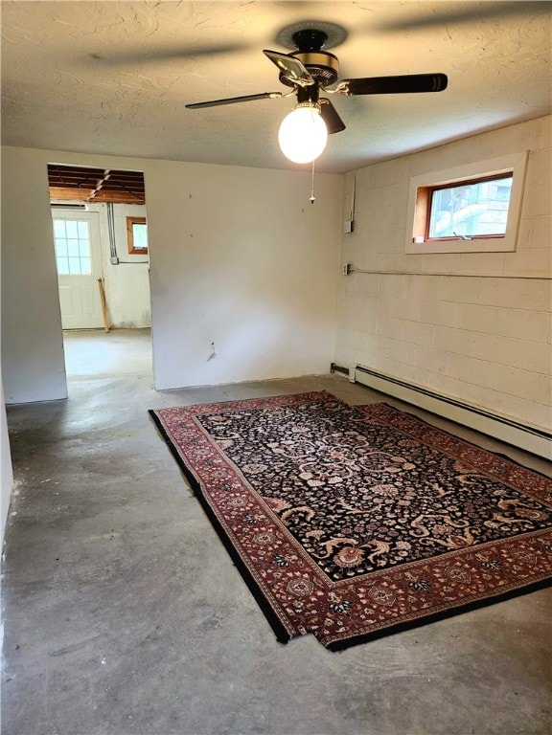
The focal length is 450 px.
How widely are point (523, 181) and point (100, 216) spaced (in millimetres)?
7474

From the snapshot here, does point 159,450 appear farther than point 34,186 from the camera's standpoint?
No

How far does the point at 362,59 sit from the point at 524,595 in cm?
259

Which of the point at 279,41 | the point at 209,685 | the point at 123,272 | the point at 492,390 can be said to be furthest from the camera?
the point at 123,272

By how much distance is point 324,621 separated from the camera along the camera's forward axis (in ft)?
5.74

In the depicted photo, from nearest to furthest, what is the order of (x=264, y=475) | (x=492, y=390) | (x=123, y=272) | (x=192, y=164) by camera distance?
(x=264, y=475) < (x=492, y=390) < (x=192, y=164) < (x=123, y=272)

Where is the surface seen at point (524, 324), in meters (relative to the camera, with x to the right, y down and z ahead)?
(1.84, -0.31, 3.31)

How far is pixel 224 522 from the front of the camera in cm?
241

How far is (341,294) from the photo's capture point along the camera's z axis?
5.49 metres

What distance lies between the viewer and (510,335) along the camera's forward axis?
11.2 ft

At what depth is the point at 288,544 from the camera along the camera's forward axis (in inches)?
88.0

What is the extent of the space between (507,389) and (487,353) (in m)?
0.33

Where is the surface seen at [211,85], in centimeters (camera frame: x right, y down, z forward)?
(-37, -159, 253)

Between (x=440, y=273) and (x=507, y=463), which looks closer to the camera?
(x=507, y=463)

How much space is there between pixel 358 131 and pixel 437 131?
61 centimetres

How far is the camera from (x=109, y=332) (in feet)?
27.6

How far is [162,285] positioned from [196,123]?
1.84 m

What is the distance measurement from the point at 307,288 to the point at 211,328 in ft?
4.15

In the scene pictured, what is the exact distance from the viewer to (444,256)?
13.0 ft

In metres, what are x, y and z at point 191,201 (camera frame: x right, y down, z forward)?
(-0.88, -1.73, 4.67)

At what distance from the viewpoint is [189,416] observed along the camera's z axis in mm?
4023

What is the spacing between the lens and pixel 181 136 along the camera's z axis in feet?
11.7

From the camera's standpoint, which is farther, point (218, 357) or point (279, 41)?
point (218, 357)
